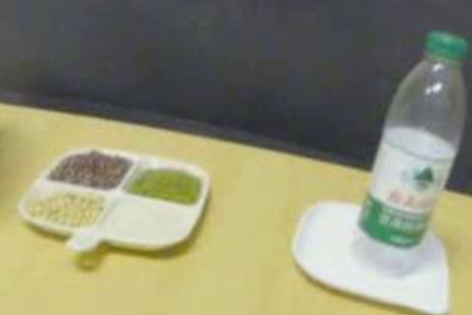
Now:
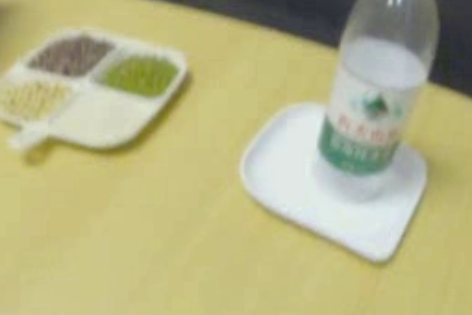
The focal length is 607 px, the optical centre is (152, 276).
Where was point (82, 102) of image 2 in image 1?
[122, 209]
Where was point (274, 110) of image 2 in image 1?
[301, 209]
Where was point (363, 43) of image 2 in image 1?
[402, 129]
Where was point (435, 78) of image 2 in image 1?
hidden
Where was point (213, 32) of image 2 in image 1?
[210, 150]
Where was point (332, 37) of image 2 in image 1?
[305, 151]
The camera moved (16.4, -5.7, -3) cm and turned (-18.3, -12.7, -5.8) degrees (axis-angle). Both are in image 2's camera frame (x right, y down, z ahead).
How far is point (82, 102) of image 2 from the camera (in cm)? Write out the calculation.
In image 1: (122, 209)
Lens distortion: too large to triangulate
Depth ≈ 51.9 cm
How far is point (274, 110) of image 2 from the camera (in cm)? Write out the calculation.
In image 1: (301, 209)
Lens distortion: too large to triangulate
Depth ≈ 52.2 cm
